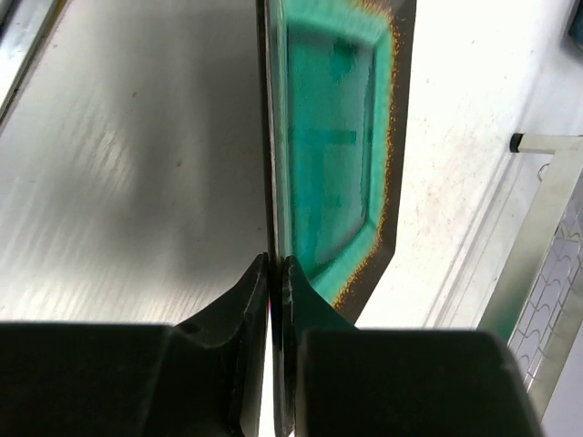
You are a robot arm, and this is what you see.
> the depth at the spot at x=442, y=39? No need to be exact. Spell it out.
thirty centimetres
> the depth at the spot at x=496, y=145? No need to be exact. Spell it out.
forty centimetres
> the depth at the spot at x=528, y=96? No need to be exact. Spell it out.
forty-two centimetres
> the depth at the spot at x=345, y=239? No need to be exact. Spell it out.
twenty-two centimetres
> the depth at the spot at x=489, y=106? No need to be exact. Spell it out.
thirty-seven centimetres
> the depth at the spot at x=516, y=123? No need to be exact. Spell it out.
forty-two centimetres
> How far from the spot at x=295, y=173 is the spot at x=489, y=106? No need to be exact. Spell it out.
thirty-one centimetres
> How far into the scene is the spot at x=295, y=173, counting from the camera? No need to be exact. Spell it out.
sixteen centimetres
